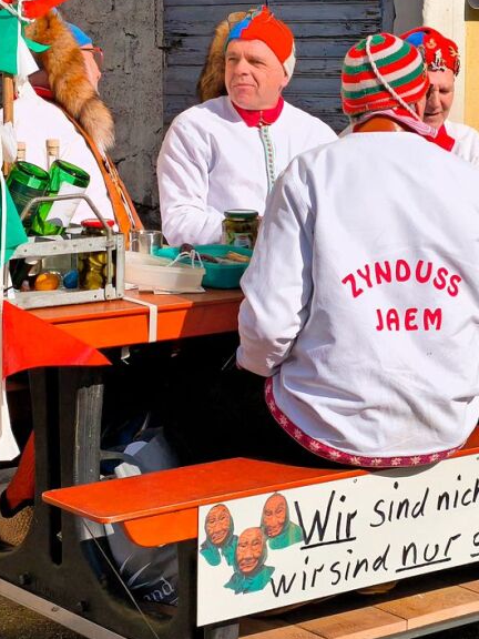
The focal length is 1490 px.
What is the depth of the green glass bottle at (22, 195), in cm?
349.4
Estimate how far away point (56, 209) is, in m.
3.617
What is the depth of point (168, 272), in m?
3.754
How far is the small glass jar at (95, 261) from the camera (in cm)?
356.4
